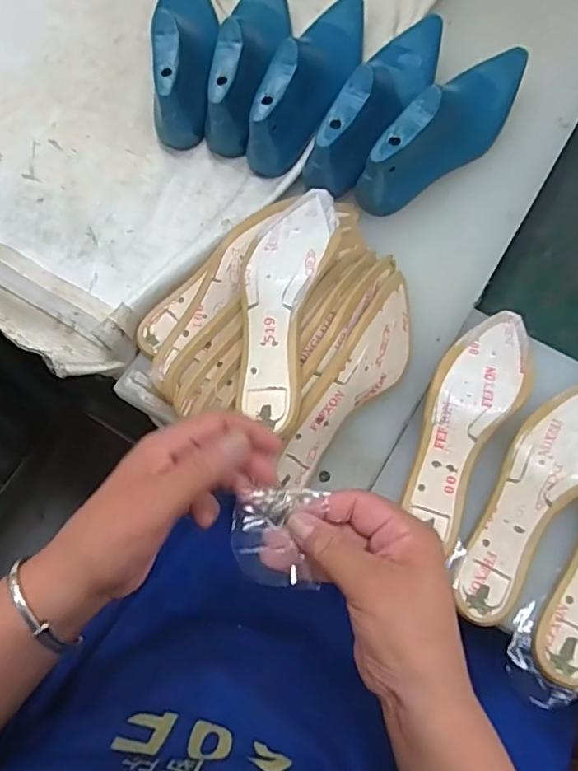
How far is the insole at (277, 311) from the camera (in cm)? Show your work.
Edge pixels: (308, 191), (254, 420)
Real span ~ 19.5 cm
Span in the image = sqrt((308 - 254)**2 + (420 - 191)**2) = 235 px
Focal length ~ 570 px
Depth = focal length * real span / span in the image = 570 * 19.5 / 235 = 47.3 cm
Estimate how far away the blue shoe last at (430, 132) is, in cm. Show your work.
Edge pixels: (355, 185), (523, 75)
Real span ~ 20.5 cm
Span in the image = sqrt((523 - 355)**2 + (185 - 75)**2) = 201 px
Depth = focal length * real span / span in the image = 570 * 20.5 / 201 = 58.1 cm
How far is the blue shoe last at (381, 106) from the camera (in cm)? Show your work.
Edge pixels: (437, 15), (307, 188)
Real span ~ 22.6 cm
Span in the image = sqrt((437 - 307)**2 + (188 - 15)**2) = 216 px
Depth = focal length * real span / span in the image = 570 * 22.6 / 216 = 59.6 cm
